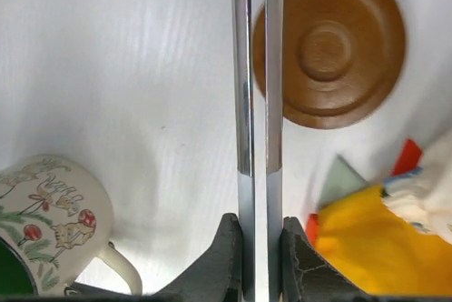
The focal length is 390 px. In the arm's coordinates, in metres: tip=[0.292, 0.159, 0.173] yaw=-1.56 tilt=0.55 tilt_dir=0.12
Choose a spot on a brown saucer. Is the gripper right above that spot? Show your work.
Brown saucer: at (344, 27)
Going straight down, the gripper lands at: (281, 130)
Offset right in the picture ≈ 0.043 m
Offset up in the picture ≈ 0.074 m
Picture right, in the arm's axes = (cos(yaw), sin(yaw)) = (cos(-1.56), sin(-1.56)) = (0.011, -1.000)
Picture up, in the arm's axes = (-sin(yaw), cos(yaw)) = (1.000, 0.011)
Move = offset right × picture right + offset up × picture up = 0.043 × (0.011, -1.000) + 0.074 × (1.000, 0.011) = (0.074, -0.042) m
New position = tip + move = (0.292, 0.159) + (0.074, -0.042) = (0.366, 0.117) m
Length of the move = √(0.074² + (-0.042)²) = 0.085 m
Lined up (within 0.02 m)? 0.085 ≥ 0.02, so no
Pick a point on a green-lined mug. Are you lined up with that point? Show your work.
Green-lined mug: at (7, 238)
Going straight down, the gripper lands at: (281, 130)
Offset right in the picture ≈ -0.158 m
Offset up in the picture ≈ -0.045 m
Picture right, in the arm's axes = (cos(yaw), sin(yaw)) = (cos(-1.56), sin(-1.56)) = (0.011, -1.000)
Picture up, in the arm's axes = (-sin(yaw), cos(yaw)) = (1.000, 0.011)
Move = offset right × picture right + offset up × picture up = -0.158 × (0.011, -1.000) + (-0.045) × (1.000, 0.011) = (-0.047, 0.158) m
New position = tip + move = (0.292, 0.159) + (-0.047, 0.158) = (0.245, 0.317) m
Length of the move = √((-0.047)² + 0.158²) = 0.165 m
Lined up (within 0.02 m)? 0.165 ≥ 0.02, so no
